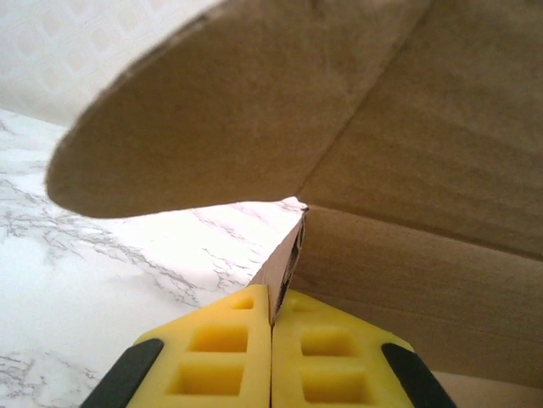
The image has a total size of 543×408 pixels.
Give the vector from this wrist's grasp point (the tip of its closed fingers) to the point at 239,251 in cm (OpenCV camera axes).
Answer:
(-3.3, 2.1, 25.2)

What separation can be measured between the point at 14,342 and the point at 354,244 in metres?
0.222

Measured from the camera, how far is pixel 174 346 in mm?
62

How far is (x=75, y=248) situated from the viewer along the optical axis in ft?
0.920

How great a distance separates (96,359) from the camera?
0.209 metres

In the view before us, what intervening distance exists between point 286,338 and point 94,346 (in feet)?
0.665

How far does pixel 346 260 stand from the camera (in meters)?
0.102

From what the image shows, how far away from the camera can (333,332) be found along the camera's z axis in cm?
7.0

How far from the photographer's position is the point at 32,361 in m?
0.196

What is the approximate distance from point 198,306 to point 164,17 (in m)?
0.361

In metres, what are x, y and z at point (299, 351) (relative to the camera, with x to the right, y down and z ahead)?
(0.006, 0.028, 0.062)

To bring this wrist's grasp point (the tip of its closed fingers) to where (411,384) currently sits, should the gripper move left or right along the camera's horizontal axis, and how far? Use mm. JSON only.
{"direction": "right", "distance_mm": 22}

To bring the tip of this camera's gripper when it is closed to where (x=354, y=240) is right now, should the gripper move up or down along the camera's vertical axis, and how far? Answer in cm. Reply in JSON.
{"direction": "up", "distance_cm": 1.9}

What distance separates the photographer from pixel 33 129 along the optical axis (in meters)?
0.427

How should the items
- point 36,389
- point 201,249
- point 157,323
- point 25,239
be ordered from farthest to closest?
point 201,249
point 25,239
point 157,323
point 36,389

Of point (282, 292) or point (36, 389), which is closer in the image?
point (282, 292)

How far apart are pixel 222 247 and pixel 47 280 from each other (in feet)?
0.503

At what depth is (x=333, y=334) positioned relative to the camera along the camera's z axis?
0.231ft

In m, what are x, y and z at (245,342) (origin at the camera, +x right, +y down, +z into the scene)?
(-0.005, 0.029, 0.069)

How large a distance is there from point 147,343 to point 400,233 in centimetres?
7.1

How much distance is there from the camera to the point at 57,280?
249mm

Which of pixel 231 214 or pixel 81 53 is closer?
pixel 231 214

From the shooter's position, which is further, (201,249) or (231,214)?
(231,214)

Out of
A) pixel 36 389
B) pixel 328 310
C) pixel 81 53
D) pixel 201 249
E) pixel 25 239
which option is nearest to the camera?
pixel 328 310

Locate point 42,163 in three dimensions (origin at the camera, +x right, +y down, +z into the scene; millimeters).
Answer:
(-256, -44, 371)

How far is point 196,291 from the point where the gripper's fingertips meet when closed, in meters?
0.203

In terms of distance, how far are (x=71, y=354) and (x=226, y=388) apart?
7.79 inches
